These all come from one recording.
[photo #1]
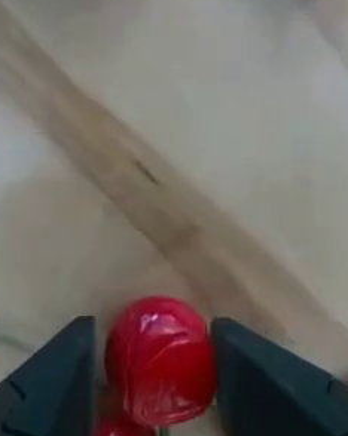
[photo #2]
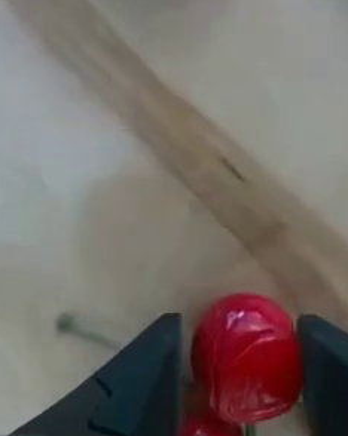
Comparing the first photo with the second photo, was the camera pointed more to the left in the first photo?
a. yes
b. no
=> b.
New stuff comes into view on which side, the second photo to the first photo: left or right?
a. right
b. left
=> a.
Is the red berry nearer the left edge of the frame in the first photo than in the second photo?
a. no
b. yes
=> b.
